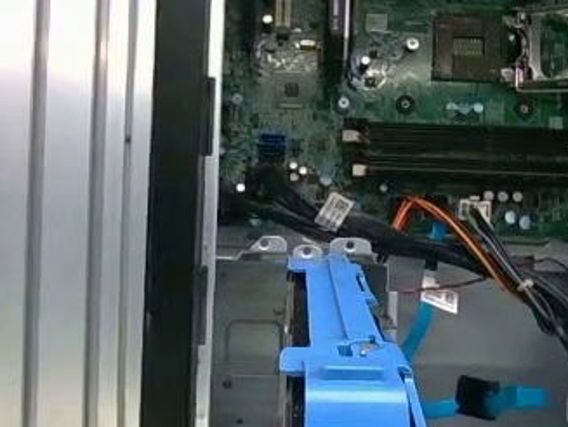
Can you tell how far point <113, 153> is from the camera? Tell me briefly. Depth: 453 millimetres.
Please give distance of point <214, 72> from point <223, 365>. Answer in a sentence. My estimate is 216 millimetres.
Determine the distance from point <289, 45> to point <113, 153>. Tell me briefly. Straight line: 133 millimetres.
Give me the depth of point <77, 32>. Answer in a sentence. Point <77, 32> sits about 460 millimetres away.
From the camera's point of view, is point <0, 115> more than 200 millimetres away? yes
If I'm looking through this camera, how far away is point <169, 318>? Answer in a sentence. It's roughly 269 millimetres from the lens.
